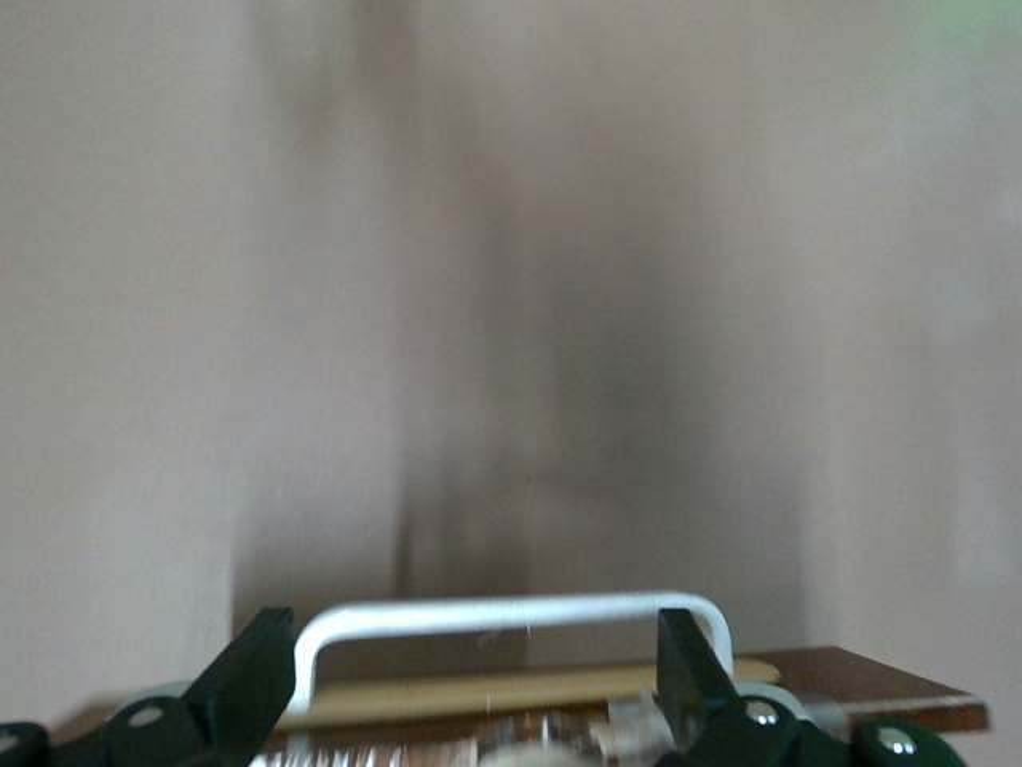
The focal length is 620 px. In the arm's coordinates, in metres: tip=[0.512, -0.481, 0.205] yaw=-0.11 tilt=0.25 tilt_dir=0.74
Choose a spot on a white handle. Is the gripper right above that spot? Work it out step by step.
White handle: at (336, 630)
Going straight down, the gripper lands at: (442, 529)
Offset right in the picture ≈ -0.052 m
Offset up in the picture ≈ -0.034 m
Picture right, in the arm's axes = (cos(yaw), sin(yaw)) = (cos(-0.11), sin(-0.11)) = (0.994, -0.110)
Picture up, in the arm's axes = (-sin(yaw), cos(yaw)) = (0.110, 0.994)
Move = offset right × picture right + offset up × picture up = -0.052 × (0.994, -0.110) + (-0.034) × (0.110, 0.994) = (-0.055, -0.028) m
Target = tip + move = (0.512, -0.481) + (-0.055, -0.028) = (0.457, -0.509) m
Distance to move = √((-0.055)² + (-0.028)²) = 0.062 m
Lined up (within 0.02 m)? 0.062 ≥ 0.02, so no
